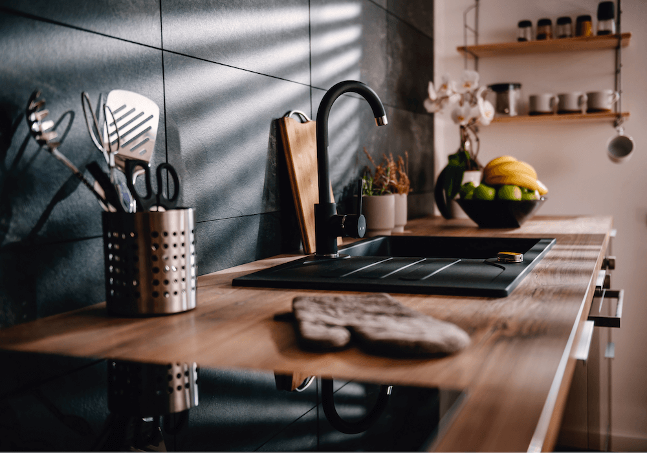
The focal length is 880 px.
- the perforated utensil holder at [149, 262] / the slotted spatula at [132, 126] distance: 27 cm
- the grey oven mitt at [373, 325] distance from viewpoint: 116 cm
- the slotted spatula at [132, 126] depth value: 142 cm
